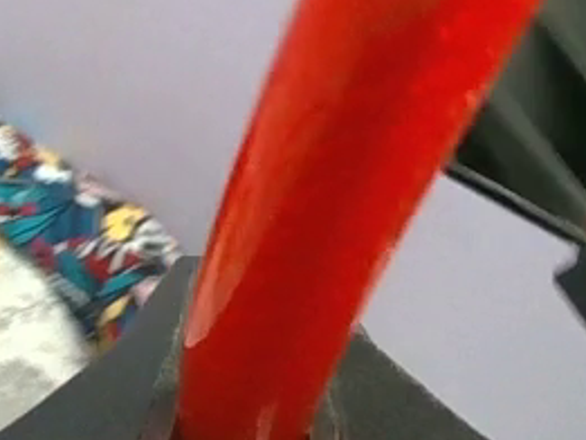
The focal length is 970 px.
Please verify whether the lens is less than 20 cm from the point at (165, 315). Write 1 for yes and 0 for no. 1
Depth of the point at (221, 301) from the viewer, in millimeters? around 76 mm
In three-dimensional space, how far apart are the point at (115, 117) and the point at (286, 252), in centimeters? around 88.4 cm
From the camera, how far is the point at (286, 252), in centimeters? around 7.0 cm
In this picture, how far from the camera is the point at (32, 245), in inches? around 33.3 in
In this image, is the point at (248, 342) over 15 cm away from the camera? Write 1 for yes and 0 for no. 0
